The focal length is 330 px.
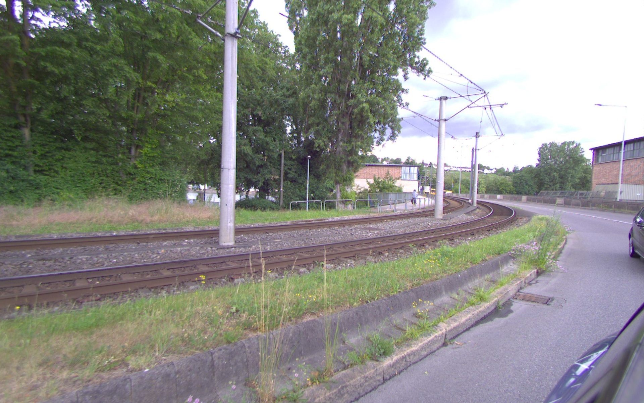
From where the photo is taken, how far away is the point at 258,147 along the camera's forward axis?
79.9ft

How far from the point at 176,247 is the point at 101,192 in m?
9.67

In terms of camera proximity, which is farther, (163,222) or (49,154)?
(49,154)

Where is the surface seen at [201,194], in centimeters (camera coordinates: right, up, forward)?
(-593, 14, 1698)

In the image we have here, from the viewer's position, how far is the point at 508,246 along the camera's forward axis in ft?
26.2

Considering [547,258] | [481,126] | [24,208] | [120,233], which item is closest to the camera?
[547,258]

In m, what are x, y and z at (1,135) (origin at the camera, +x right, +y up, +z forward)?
(-11.94, 2.26, 12.59)

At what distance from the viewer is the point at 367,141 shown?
2442 centimetres

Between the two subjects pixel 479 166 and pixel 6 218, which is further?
pixel 479 166

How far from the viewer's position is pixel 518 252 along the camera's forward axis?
7.47 m

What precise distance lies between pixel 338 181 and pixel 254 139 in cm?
681

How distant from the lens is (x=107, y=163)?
1521 cm

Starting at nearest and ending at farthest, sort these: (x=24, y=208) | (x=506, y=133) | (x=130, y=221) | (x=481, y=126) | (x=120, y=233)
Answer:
(x=120, y=233) → (x=130, y=221) → (x=24, y=208) → (x=481, y=126) → (x=506, y=133)

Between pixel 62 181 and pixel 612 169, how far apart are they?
64.0m

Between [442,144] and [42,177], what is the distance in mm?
18903

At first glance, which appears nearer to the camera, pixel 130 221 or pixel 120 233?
pixel 120 233

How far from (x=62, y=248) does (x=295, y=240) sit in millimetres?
5730

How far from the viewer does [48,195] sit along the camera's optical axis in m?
13.9

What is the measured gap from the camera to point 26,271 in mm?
5859

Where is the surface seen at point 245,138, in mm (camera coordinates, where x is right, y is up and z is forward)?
(-5494, 4324, 25220)

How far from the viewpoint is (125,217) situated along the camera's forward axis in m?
12.1

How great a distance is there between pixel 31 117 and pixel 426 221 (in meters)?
19.1

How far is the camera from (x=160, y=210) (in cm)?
1300
